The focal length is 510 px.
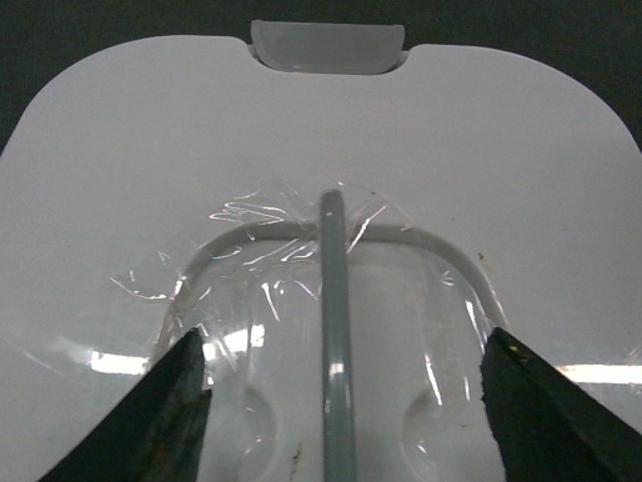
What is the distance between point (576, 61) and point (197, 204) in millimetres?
197

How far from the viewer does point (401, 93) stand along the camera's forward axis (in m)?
0.189

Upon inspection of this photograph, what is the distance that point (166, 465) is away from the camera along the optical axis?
75 millimetres

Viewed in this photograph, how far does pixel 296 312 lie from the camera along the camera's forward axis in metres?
0.137

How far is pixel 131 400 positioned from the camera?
0.252 ft

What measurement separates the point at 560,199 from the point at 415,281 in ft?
0.184

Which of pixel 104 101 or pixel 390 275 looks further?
pixel 104 101

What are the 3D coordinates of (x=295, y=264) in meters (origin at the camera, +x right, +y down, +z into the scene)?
(-0.008, 0.007, 0.147)

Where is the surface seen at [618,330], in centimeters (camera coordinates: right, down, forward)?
(7.8, 2.4, 13.6)

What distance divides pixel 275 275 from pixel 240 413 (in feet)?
0.132

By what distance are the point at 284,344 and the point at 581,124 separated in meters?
0.138

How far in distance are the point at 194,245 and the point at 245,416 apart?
0.173 ft

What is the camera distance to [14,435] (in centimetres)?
11.6

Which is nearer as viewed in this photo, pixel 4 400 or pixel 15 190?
pixel 4 400

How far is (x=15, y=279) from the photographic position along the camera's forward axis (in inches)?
5.37

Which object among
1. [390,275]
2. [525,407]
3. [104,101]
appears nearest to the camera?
[525,407]

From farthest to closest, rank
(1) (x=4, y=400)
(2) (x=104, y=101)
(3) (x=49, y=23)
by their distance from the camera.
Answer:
1. (3) (x=49, y=23)
2. (2) (x=104, y=101)
3. (1) (x=4, y=400)

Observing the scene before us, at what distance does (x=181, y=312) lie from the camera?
13.9cm

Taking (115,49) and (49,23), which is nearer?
(115,49)

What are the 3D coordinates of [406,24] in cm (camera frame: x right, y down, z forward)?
(4.2, -10.8, 25.2)

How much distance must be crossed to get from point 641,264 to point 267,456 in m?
0.120

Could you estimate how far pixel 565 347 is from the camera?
0.138 meters

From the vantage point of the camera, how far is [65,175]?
0.158 metres
